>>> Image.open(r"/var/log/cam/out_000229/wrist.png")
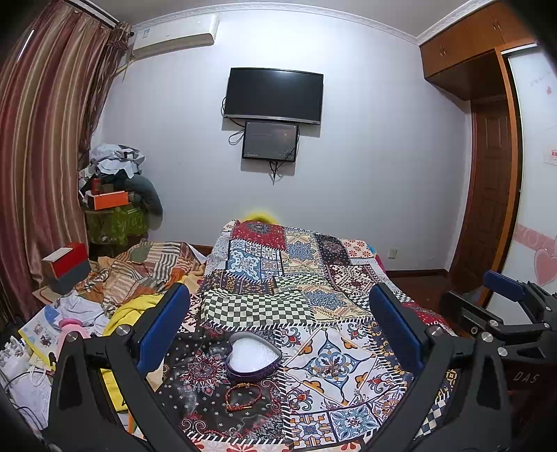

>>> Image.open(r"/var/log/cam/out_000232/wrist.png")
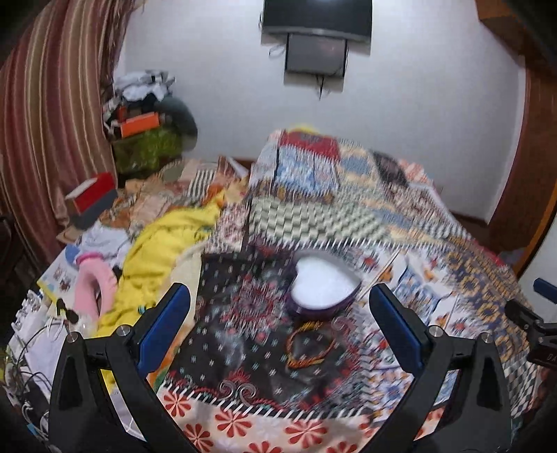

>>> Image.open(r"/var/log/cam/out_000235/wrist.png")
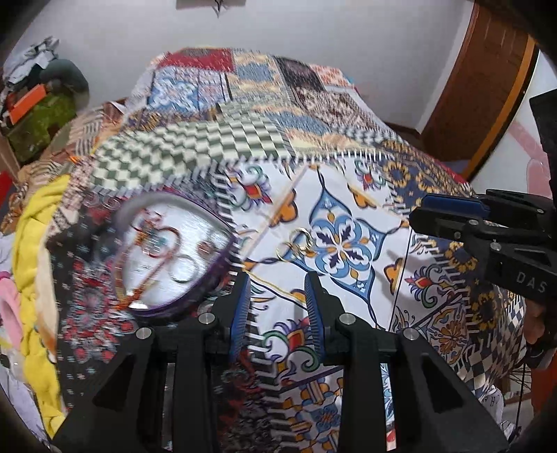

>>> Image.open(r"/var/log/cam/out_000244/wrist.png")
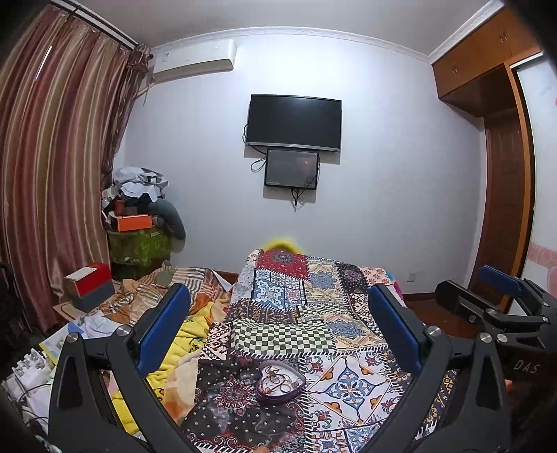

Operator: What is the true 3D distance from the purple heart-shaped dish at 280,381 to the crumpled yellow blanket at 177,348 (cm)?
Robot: 31cm
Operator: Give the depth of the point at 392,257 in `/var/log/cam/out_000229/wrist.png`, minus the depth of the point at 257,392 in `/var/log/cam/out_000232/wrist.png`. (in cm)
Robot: 168cm
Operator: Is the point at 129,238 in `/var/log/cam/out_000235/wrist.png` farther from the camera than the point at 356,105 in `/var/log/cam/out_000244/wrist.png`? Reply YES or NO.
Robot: NO
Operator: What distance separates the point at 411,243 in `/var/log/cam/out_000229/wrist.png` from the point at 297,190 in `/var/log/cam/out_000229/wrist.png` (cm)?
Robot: 125cm
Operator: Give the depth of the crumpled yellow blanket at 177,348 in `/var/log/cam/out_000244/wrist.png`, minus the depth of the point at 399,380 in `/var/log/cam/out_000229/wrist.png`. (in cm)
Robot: 22cm
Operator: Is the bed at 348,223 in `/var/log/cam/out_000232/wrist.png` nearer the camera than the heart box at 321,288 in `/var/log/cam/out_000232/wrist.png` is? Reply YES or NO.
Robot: NO
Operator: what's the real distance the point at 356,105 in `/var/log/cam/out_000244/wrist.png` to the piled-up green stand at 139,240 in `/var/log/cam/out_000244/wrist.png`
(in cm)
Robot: 202cm
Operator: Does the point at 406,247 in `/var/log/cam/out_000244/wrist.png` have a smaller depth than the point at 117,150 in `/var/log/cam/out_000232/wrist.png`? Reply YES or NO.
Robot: NO
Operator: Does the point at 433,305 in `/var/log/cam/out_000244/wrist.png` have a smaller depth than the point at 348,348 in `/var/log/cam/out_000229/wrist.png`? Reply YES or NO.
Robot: NO
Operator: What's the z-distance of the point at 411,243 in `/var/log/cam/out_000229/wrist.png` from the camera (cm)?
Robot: 181cm
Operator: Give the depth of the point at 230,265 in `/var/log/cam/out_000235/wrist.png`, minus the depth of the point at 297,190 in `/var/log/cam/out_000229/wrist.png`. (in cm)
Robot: -149cm
